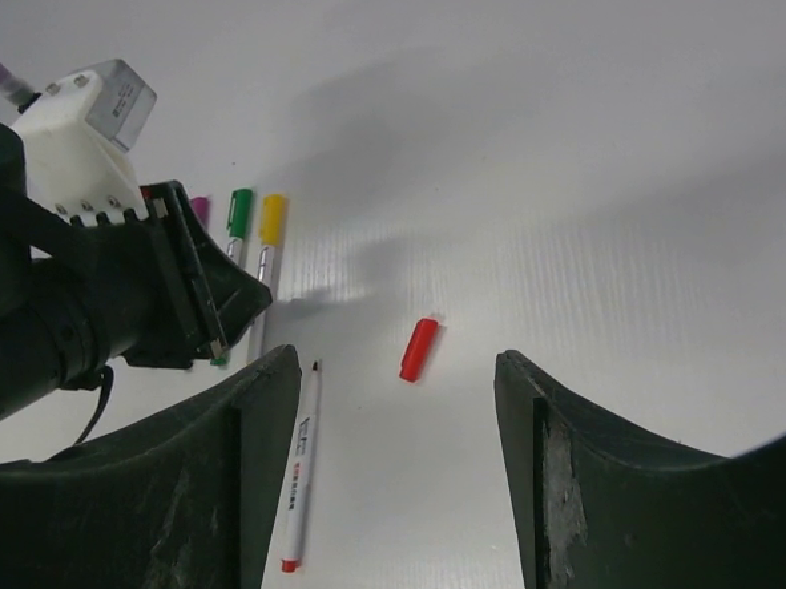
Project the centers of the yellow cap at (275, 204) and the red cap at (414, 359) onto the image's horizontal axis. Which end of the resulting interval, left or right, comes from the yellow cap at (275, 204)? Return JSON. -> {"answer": "left"}
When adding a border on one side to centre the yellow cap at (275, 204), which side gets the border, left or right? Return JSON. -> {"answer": "left"}
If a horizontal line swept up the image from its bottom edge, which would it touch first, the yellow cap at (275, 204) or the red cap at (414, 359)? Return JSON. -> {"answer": "the red cap"}
